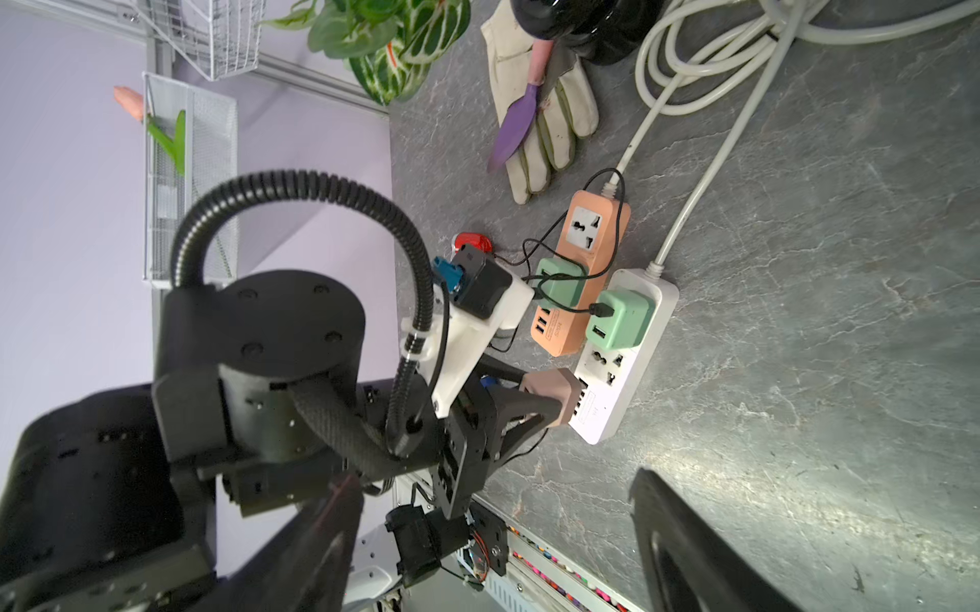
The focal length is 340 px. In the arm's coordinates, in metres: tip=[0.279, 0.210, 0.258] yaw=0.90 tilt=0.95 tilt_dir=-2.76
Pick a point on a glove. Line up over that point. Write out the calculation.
Glove: pixel (545, 107)
Spot straight below the gripper: (758, 362)
Offset right in the image ≈ -0.207 m
Offset up in the image ≈ 0.242 m
Image right, in the arm's axes = (cos(yaw), sin(yaw)) = (cos(0.90), sin(0.90)) = (0.622, 0.783)
Image up, in the arm's axes = (-sin(yaw), cos(yaw)) = (-0.783, 0.622)
Move = offset right · image right + offset up · image up = -0.207 · (0.622, 0.783) + 0.242 · (-0.783, 0.622) = (-0.318, -0.012) m
New position = tip + move = (0.279, 0.210) + (-0.318, -0.012) = (-0.039, 0.198) m
Distance to move = √((-0.318)² + (-0.012)²) = 0.318 m
Already lined up (within 0.02 m)? 0.318 ≥ 0.02, so no
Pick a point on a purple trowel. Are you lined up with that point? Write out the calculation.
Purple trowel: pixel (513, 126)
Spot straight below the gripper: (758, 362)
Offset right in the image ≈ -0.255 m
Offset up in the image ≈ 0.234 m
Image right, in the arm's axes = (cos(yaw), sin(yaw)) = (cos(0.90), sin(0.90)) = (0.622, 0.783)
Image up, in the arm's axes = (-sin(yaw), cos(yaw)) = (-0.783, 0.622)
Move = offset right · image right + offset up · image up = -0.255 · (0.622, 0.783) + 0.234 · (-0.783, 0.622) = (-0.342, -0.054) m
New position = tip + move = (0.279, 0.210) + (-0.342, -0.054) = (-0.063, 0.156) m
Distance to move = √((-0.342)² + (-0.054)²) = 0.346 m
Lined up (within 0.02 m)? 0.346 ≥ 0.02, so no
